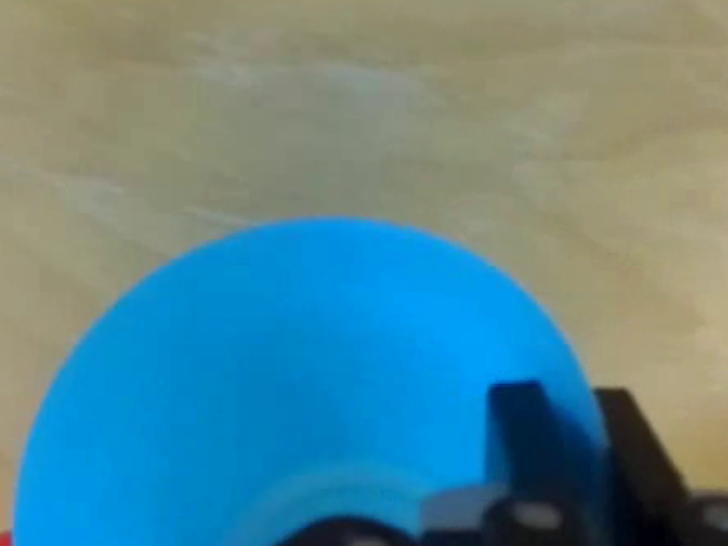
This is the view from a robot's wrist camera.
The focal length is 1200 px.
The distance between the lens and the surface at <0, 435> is 24 centimetres.
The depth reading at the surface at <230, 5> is 19 centimetres.
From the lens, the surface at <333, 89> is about 21 centimetres away.
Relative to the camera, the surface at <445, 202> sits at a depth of 23 centimetres.
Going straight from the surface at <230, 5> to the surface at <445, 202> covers 6 centimetres.
